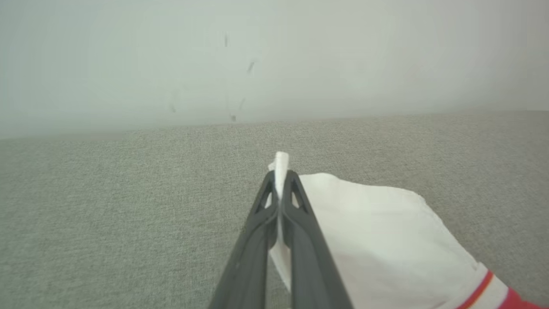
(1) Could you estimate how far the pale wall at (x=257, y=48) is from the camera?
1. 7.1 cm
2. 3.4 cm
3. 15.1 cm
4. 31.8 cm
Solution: 4.
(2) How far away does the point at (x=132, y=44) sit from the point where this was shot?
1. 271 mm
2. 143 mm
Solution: 1.
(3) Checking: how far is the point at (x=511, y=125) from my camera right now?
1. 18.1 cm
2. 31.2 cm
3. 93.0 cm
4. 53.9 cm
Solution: 2.
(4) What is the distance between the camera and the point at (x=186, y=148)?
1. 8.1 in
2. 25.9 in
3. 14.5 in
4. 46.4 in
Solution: 1.
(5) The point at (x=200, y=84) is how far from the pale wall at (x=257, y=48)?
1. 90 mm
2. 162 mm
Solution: 1.
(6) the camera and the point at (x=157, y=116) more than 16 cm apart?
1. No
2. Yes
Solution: 2.
